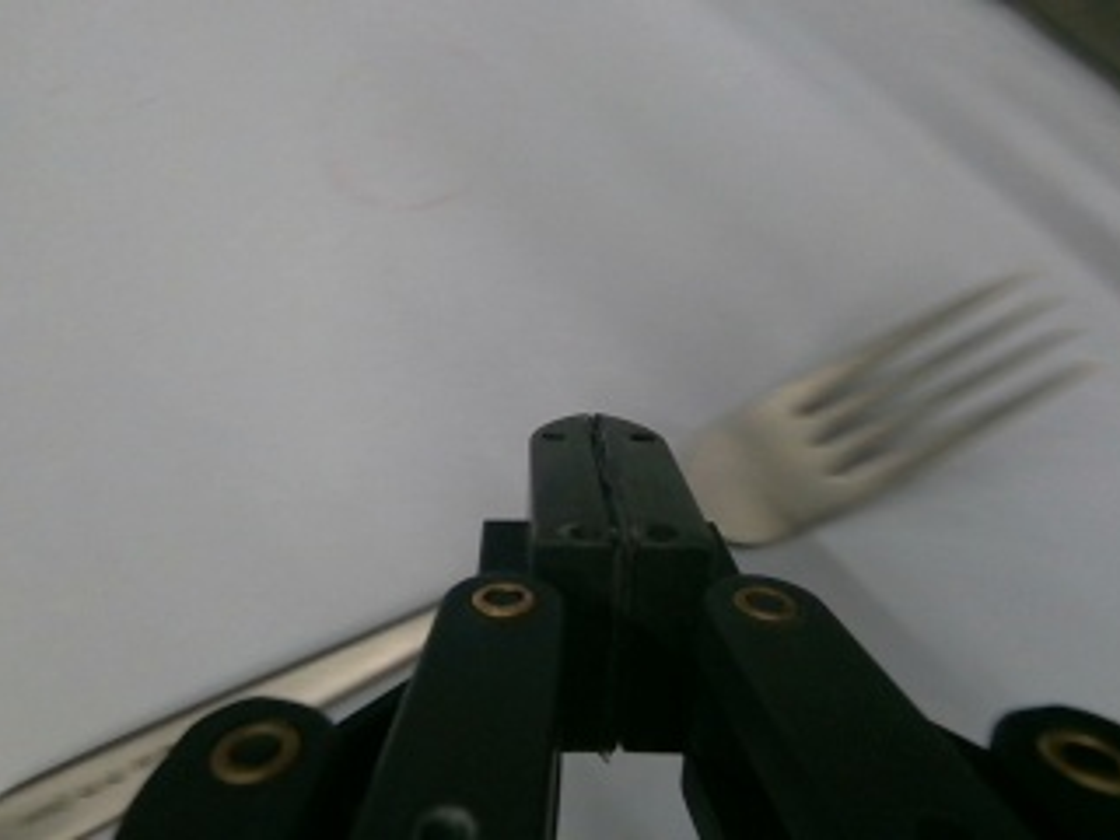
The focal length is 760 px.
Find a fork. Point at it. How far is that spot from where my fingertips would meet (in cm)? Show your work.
Where the fingertips would meet: at (573, 464), depth ≈ 11.2 cm
Fork: at (838, 435), depth ≈ 13.2 cm
Ahead = object depth - fingertip depth = 13.2 - 11.2 = 2.0 cm
Right of the fingertips ≈ 4.8 cm
Down from the fingertips ≈ -0.4 cm
Distance = √(ahead² + right² + down²) = √(2.0² + 4.8² + (-0.4)²) = 5.2 cm
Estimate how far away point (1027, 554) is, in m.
0.124
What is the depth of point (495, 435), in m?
0.139
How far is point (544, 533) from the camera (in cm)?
7.6
